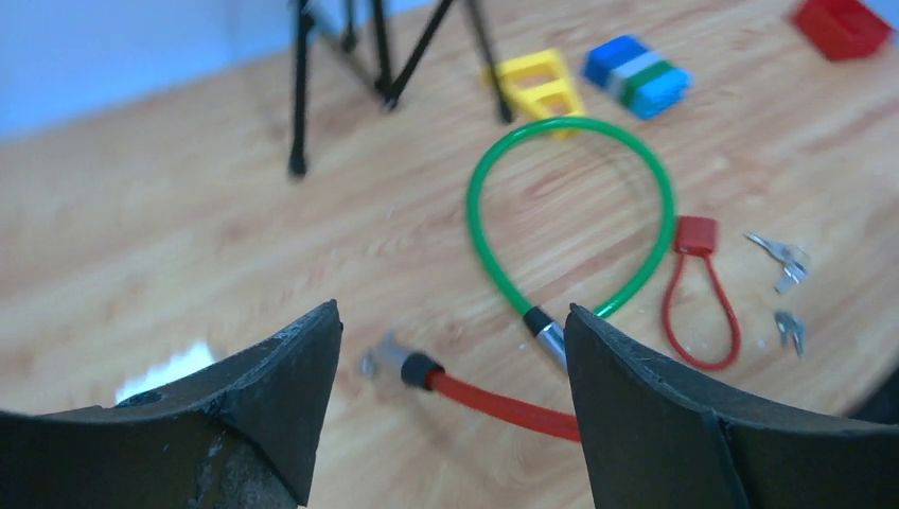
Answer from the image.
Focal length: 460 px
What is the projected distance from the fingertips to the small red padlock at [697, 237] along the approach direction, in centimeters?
18.5 cm
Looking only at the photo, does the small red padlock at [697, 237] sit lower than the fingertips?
No
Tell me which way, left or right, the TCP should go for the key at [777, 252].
Right
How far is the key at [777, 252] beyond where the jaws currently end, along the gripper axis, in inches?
7.2 in
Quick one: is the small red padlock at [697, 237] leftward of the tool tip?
No
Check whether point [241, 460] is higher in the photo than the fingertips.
No
